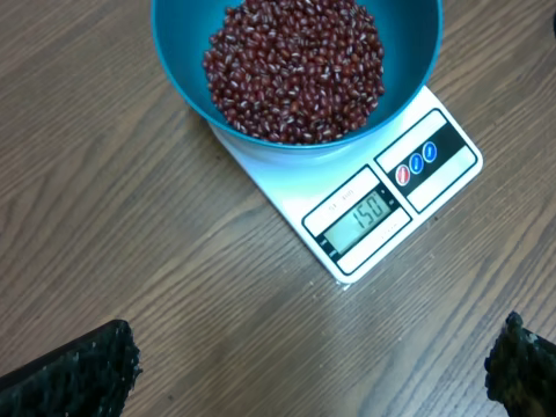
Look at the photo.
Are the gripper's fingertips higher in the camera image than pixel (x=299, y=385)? yes
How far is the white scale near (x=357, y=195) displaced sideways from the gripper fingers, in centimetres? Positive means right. 3
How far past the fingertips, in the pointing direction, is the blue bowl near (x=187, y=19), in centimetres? 20
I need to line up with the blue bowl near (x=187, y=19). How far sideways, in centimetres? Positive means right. -9
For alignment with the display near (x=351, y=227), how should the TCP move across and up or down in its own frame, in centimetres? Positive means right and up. (2, -6)
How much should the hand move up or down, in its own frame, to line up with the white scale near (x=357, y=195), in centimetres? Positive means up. -4
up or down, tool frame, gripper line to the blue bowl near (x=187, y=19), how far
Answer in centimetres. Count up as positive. 8
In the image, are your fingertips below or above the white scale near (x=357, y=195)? below
